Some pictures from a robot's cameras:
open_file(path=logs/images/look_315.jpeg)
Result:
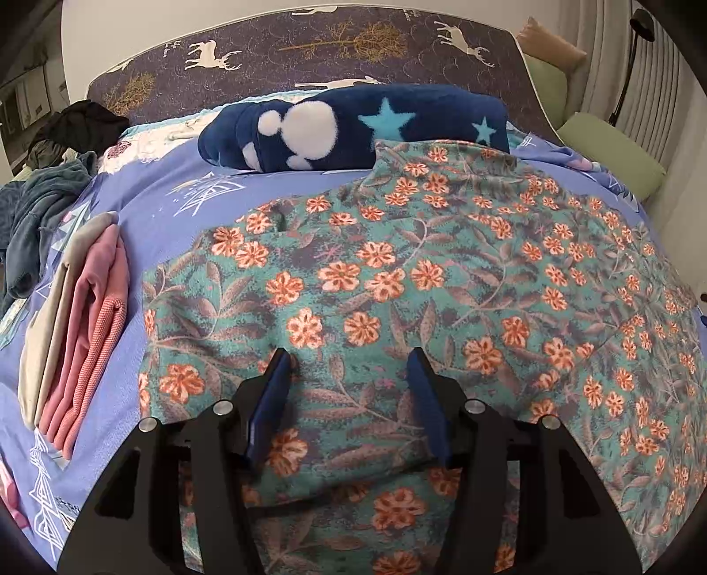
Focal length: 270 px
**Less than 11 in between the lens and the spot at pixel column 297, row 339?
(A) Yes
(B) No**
A

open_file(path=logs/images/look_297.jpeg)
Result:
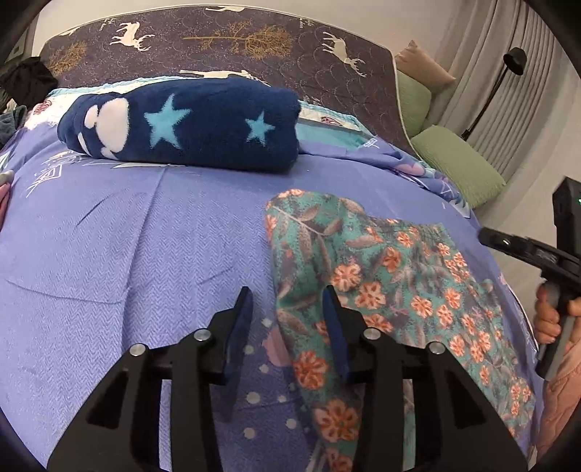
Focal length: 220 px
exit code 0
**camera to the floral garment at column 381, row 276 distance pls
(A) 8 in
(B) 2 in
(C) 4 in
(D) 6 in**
D

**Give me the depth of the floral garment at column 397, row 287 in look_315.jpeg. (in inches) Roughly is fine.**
5 in

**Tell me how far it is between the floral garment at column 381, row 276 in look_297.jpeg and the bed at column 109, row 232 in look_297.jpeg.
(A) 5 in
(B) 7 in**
B

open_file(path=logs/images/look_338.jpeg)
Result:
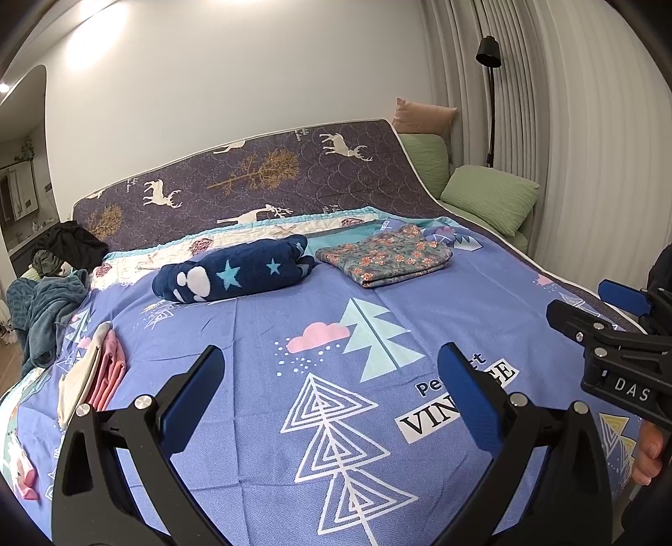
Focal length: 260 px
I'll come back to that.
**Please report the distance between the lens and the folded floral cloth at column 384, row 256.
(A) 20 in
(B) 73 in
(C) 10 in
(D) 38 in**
A

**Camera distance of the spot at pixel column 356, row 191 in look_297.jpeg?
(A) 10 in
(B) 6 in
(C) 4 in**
A

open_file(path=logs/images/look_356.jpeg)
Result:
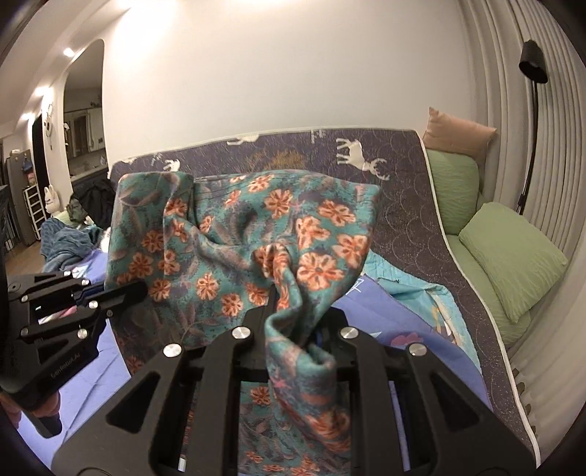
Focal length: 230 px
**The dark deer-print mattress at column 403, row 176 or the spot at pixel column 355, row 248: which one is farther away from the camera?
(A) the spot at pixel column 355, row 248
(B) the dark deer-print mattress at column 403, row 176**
B

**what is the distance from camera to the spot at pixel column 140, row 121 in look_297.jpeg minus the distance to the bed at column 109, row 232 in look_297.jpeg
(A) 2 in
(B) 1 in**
A

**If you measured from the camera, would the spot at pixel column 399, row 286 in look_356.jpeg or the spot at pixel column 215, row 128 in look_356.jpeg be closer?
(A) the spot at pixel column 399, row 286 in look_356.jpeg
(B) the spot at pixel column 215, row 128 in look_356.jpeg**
A

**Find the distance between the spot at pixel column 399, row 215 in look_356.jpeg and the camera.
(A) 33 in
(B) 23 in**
A

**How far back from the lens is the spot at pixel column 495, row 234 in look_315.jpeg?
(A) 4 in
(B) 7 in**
B

